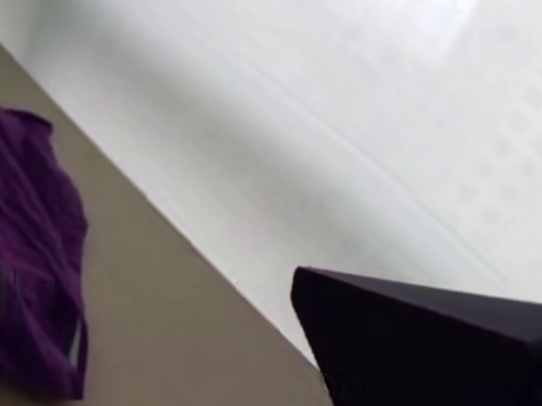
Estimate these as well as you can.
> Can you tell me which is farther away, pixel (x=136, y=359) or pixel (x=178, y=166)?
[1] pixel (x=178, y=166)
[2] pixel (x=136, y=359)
1
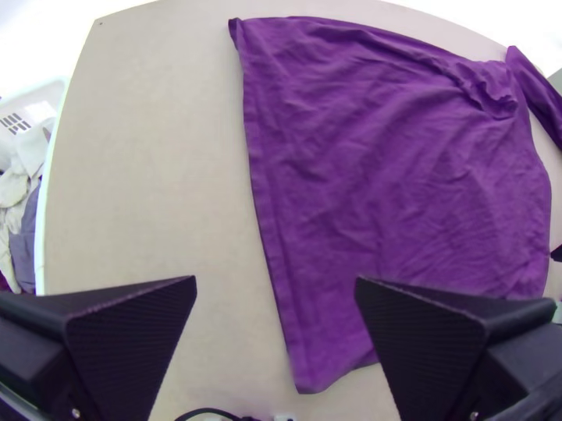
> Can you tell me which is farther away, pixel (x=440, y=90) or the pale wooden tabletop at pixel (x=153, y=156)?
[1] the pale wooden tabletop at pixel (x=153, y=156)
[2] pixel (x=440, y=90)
2
